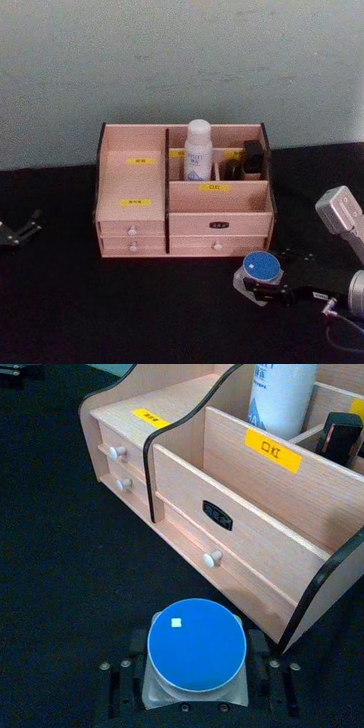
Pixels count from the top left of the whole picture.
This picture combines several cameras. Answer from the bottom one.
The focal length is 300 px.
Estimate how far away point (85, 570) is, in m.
0.269
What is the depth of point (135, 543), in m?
0.291
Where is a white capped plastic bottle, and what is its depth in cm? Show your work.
Position in the image: (281, 394)
Edge pixels: (250, 394), (309, 403)
Apparent size = sqrt((309 - 250)**2 + (403 - 394)**2) = 60 px
Actual size ~ 4.4 cm
Depth = focal length * actual size / apparent size = 300 * 4.4 / 60 = 22.0 cm
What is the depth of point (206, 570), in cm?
25.8
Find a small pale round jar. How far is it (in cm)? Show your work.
Position in the image: (197, 646)
Edge pixels: (149, 650), (245, 650)
Apparent size = 245 - 149 = 96 px
Actual size ~ 4.7 cm
Depth = focal length * actual size / apparent size = 300 * 4.7 / 96 = 14.7 cm
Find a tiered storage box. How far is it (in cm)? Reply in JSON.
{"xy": [261, 527], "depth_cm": 18.2}
